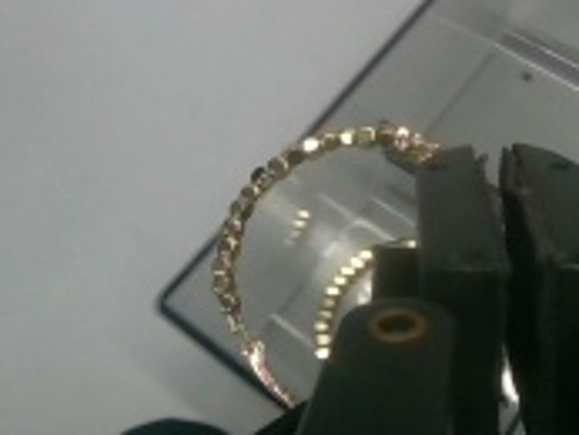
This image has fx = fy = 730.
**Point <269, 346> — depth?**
Point <269, 346> sits 171 mm from the camera.

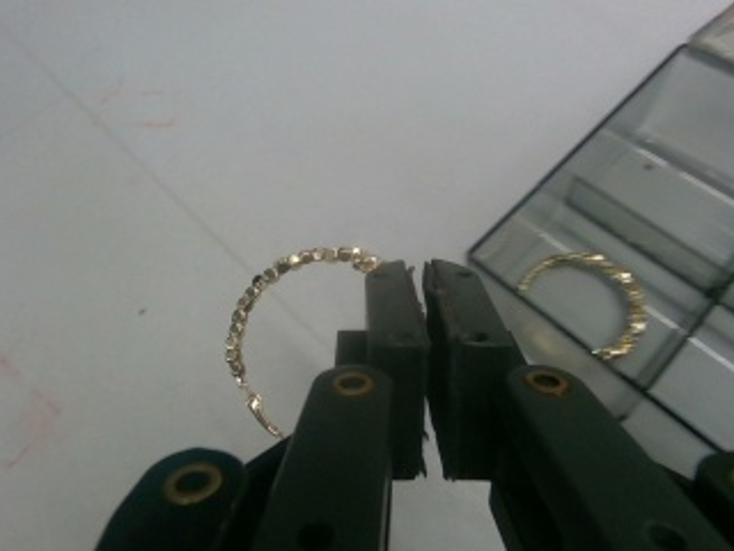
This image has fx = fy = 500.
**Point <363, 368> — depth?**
Point <363, 368> sits 76 mm from the camera.

